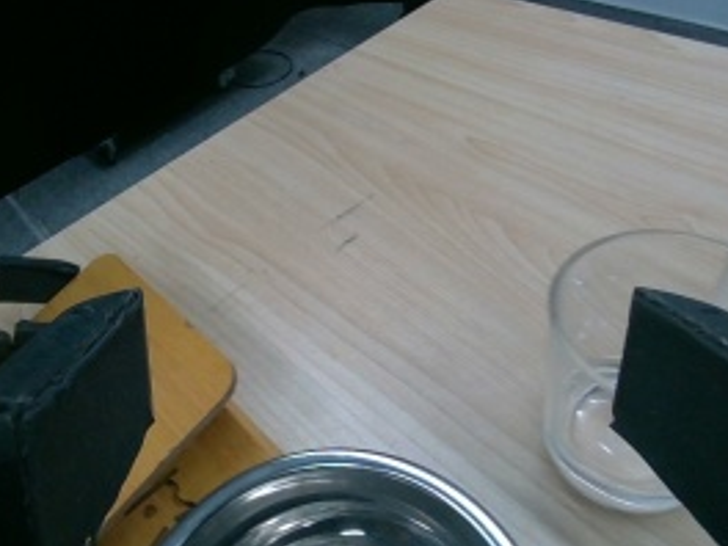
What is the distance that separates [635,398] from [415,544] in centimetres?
13.8

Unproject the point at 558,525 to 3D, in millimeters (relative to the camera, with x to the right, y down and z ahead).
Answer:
(73, 96, 230)

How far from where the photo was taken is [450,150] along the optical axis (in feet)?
1.296

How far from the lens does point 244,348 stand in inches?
12.05

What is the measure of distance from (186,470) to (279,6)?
136.2 centimetres

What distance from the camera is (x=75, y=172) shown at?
1.513 meters

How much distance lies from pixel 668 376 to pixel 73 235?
388 mm

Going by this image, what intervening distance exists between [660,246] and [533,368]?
86mm

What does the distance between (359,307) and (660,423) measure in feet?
0.754

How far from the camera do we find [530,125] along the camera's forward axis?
15.82 inches

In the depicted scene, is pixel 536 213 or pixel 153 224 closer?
pixel 536 213

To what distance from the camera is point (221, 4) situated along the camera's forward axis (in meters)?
1.302

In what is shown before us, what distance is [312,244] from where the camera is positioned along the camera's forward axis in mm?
352

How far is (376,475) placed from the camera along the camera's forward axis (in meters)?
0.208

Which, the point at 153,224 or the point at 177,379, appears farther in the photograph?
the point at 153,224

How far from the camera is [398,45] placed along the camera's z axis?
0.500 meters

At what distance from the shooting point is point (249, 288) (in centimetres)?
33.4

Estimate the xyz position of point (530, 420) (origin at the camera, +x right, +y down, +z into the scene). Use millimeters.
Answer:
(71, 63, 260)

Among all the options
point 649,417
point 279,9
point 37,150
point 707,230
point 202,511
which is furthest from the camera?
point 279,9

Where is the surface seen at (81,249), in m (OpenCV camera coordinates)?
(-0.184, -0.015, 0.379)

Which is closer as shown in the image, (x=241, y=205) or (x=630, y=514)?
(x=630, y=514)

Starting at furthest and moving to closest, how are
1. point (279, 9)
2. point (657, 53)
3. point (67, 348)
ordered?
point (279, 9)
point (657, 53)
point (67, 348)

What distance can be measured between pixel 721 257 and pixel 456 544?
12.9cm
